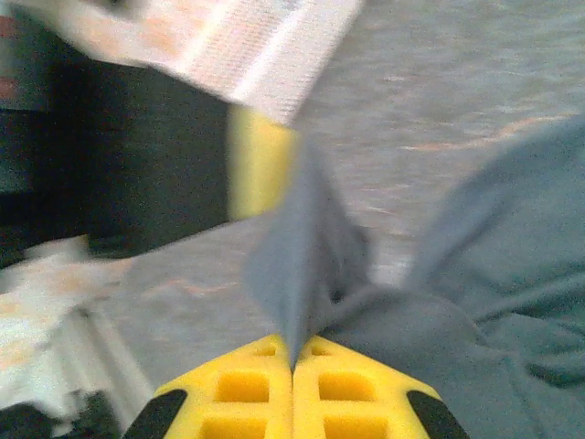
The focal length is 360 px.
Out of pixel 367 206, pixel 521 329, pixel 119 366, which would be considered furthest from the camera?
pixel 119 366

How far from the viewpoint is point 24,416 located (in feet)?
1.064

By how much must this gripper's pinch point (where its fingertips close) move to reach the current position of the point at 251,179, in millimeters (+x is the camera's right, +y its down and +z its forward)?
(-15, -47, 24)

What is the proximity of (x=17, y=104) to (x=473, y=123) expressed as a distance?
37.5 centimetres

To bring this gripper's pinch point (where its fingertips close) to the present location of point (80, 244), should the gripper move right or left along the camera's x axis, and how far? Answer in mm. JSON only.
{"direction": "left", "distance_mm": 66}

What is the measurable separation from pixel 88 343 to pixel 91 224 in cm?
53.1

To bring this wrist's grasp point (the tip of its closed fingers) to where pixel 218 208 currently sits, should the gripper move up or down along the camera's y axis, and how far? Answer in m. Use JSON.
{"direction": "up", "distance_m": 0.038}

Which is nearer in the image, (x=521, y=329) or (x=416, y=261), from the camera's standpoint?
(x=521, y=329)

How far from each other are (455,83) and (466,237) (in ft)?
0.637

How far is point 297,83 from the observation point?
1.679 feet

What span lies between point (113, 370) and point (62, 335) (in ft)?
0.603

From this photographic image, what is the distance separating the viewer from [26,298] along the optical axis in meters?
0.573

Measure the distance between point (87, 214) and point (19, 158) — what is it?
0.023m

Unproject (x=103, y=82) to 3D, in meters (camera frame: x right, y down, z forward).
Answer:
(-0.055, -0.038, 0.102)

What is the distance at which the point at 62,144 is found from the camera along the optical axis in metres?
0.100

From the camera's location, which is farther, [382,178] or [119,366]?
[119,366]

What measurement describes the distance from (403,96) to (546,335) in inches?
12.00

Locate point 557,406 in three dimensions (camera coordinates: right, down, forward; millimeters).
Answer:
(142, 103, 193)

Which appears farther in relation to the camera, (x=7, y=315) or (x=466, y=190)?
(x=7, y=315)

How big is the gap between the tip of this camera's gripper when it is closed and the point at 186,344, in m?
0.376

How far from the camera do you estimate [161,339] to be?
454 millimetres

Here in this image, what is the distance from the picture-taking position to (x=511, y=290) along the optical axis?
265 millimetres

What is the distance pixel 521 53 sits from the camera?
369mm

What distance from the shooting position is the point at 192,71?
62.6 cm

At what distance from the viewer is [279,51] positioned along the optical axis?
44.4 centimetres

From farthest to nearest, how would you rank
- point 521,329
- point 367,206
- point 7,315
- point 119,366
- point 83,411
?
point 7,315 > point 119,366 > point 83,411 > point 367,206 > point 521,329

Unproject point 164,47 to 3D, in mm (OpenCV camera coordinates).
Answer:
(-226, -291, 610)
